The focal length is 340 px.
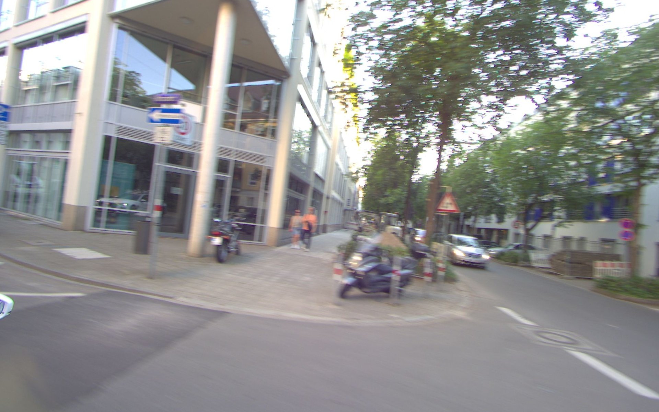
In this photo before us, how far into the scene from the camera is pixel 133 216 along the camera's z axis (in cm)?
1224

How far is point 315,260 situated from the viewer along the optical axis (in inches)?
440

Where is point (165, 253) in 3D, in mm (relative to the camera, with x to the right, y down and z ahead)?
(-4194, 925, 8579)

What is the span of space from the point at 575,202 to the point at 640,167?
8204mm

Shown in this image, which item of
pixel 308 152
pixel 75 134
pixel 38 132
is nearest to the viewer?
pixel 75 134

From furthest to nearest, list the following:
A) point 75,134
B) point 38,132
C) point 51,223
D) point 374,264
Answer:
point 38,132 > point 51,223 > point 75,134 > point 374,264

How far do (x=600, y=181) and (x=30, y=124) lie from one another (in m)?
29.7

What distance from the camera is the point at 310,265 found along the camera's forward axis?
397 inches

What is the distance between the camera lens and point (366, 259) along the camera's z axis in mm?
6778

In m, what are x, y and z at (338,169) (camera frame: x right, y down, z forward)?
(0.80, -4.40, 33.66)

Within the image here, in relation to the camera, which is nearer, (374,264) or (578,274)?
(374,264)

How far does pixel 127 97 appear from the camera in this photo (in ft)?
41.2

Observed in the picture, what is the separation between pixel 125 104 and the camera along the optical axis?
1093 cm

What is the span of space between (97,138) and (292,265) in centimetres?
733

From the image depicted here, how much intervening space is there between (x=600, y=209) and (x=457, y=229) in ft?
141

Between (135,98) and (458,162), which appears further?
(458,162)

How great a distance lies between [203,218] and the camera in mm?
8893

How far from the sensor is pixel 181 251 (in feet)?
30.0

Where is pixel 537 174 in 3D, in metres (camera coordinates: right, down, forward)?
(14.16, -2.69, 23.26)

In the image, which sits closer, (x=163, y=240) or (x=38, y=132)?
(x=163, y=240)

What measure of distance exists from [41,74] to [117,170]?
5534 millimetres

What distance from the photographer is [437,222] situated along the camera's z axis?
1374 cm

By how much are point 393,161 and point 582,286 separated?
1091 centimetres
